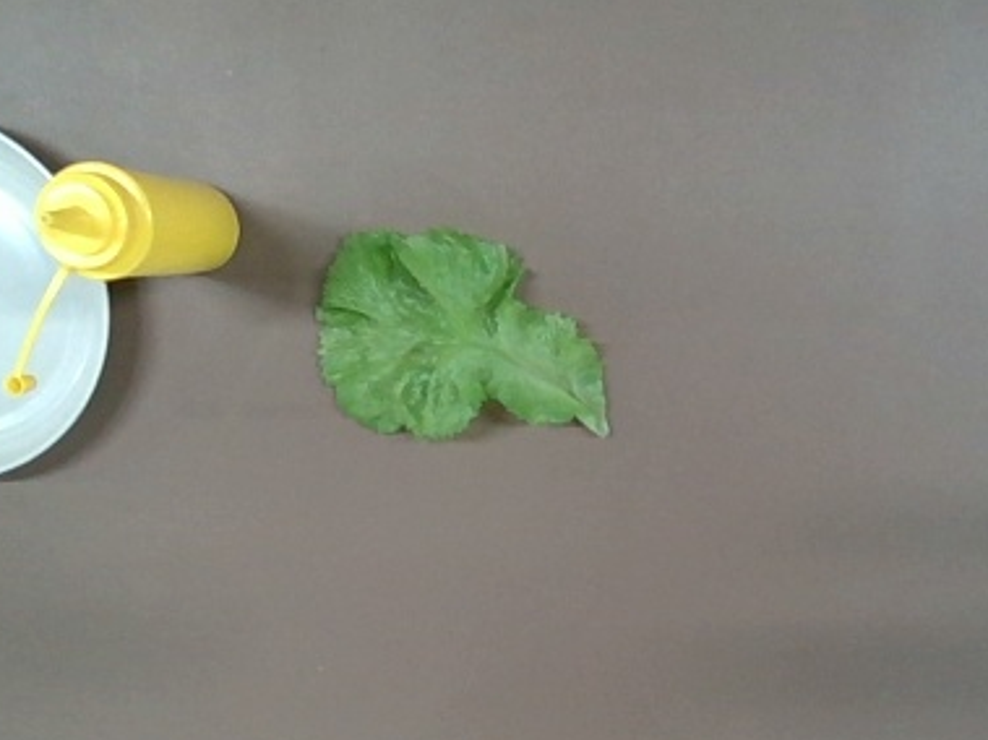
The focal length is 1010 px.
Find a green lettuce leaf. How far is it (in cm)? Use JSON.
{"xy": [431, 334], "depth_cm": 54.6}
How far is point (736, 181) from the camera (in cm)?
53.2
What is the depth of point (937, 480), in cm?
56.4
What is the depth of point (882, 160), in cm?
52.7
